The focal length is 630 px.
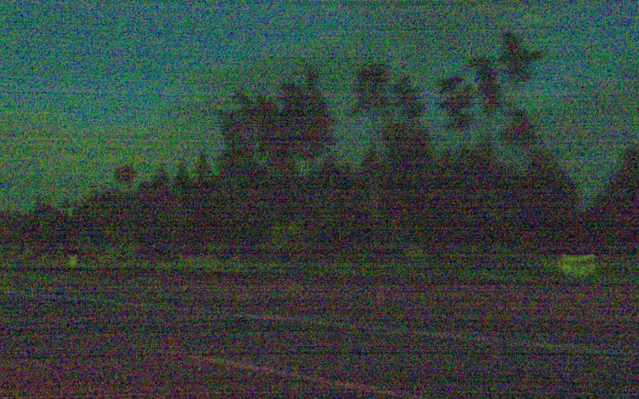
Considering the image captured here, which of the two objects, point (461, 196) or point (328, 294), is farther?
point (461, 196)

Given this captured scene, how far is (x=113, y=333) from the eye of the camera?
38.9 ft

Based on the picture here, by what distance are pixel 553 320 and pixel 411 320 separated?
2.95 meters

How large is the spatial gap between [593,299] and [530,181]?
64.9 metres

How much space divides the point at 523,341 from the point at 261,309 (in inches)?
311

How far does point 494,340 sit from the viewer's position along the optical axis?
9.35 meters

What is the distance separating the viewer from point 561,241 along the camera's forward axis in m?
72.9

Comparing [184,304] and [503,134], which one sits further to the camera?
[503,134]

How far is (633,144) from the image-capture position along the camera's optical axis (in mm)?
70931

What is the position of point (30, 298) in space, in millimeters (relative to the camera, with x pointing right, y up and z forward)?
(-9830, -3331, 22684)

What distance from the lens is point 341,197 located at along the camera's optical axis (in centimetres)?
7836

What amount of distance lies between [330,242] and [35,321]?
62255 mm

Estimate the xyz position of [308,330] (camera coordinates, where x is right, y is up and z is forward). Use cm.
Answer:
(-17, -229, 1138)

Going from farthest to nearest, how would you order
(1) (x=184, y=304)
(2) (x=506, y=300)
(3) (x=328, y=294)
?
(1) (x=184, y=304) → (3) (x=328, y=294) → (2) (x=506, y=300)

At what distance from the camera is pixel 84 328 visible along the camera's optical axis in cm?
1279

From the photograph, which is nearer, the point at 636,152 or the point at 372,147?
the point at 636,152

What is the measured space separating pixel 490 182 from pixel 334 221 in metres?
19.3

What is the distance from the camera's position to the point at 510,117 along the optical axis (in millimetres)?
74327

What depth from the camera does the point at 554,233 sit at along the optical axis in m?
68.3

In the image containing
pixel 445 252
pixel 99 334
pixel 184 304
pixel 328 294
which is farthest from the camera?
pixel 445 252

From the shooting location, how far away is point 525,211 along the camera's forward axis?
225ft

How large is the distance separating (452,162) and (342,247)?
55.0 feet

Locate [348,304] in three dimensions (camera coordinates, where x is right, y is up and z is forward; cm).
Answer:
(64, -221, 1359)
